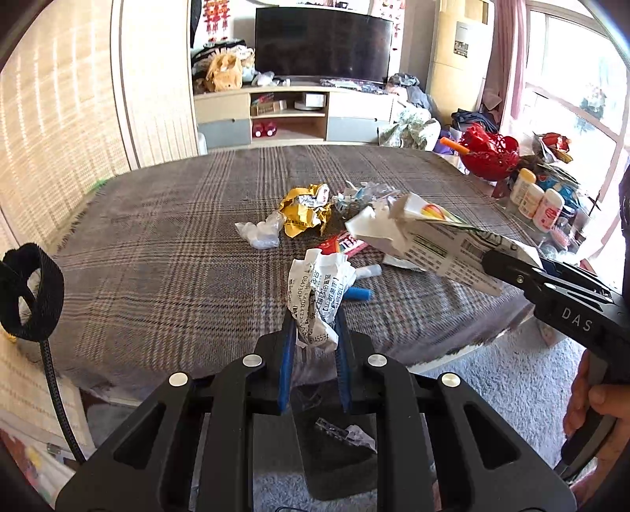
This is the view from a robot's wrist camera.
**In this photo, does the crumpled printed paper at <320, 294> lie less than 20 cm from the point the shot was taken from?**
yes

**in the picture how much farther away the table at <165, 252> is than the spot at <186, 307>
(in centimetres)**
about 5.6 cm

**Figure out whether the carton at <428, 242> or the spot at <209, 133> is nearer the camera.**
the carton at <428, 242>

**Between the spot at <233, 92> and the spot at <302, 326>, which is further from where the shot was taken?**
the spot at <233, 92>

**Compared with the spot at <141, 273>, is the spot at <467, 281> closer to the camera?**
yes

